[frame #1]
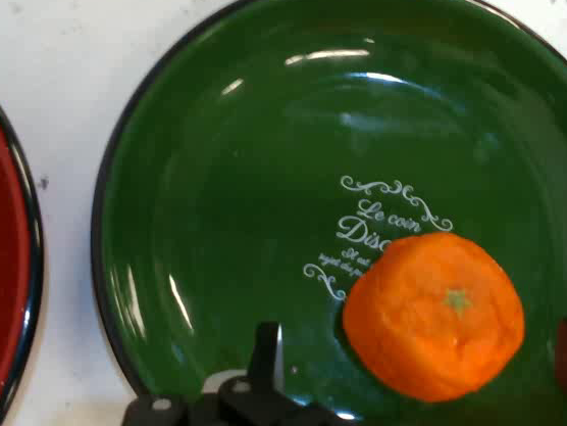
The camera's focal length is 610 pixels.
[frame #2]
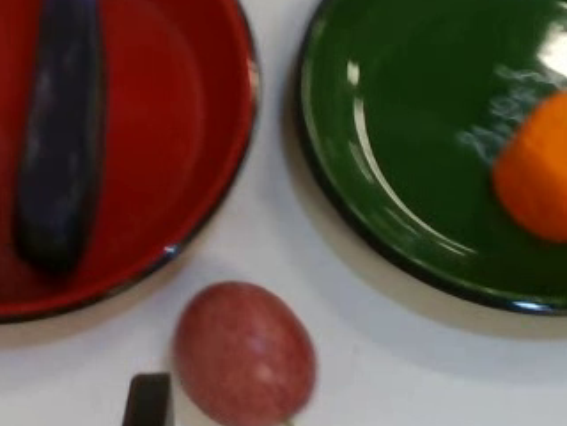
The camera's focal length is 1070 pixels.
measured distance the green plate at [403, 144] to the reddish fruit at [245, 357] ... 16 centimeters.
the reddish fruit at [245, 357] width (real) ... 7 centimeters.
